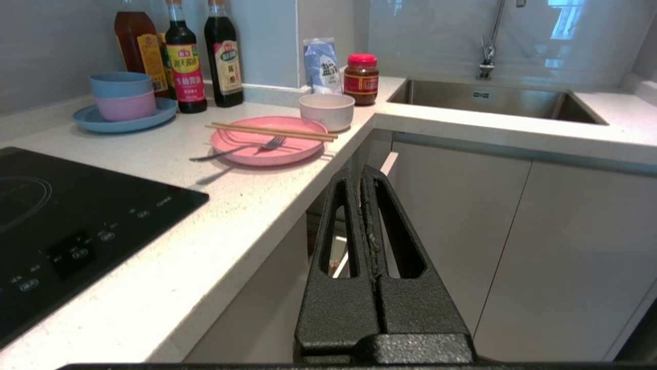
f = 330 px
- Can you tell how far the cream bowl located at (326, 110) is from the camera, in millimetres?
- 658 mm
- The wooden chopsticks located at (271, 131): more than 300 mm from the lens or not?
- yes
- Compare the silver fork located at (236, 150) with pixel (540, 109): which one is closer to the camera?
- the silver fork located at (236, 150)
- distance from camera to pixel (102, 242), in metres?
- 0.364 m
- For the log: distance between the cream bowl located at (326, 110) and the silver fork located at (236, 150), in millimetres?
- 204 mm
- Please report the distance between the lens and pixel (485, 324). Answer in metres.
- 1.025 m
